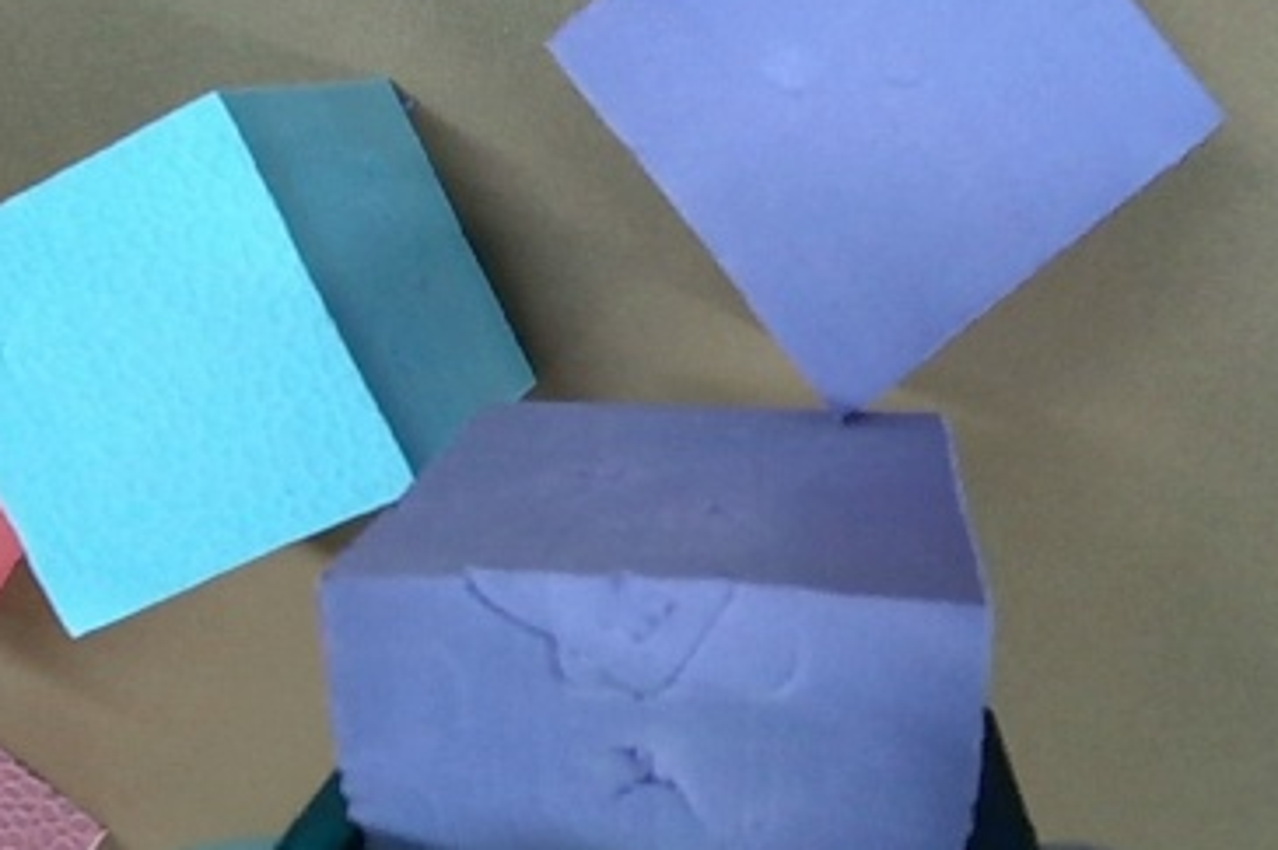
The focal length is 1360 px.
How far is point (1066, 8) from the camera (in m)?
0.165
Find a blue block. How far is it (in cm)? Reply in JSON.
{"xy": [201, 351], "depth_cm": 18.4}
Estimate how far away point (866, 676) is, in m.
0.119
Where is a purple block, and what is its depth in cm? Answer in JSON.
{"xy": [660, 655], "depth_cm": 12.0}
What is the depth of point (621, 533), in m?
0.127
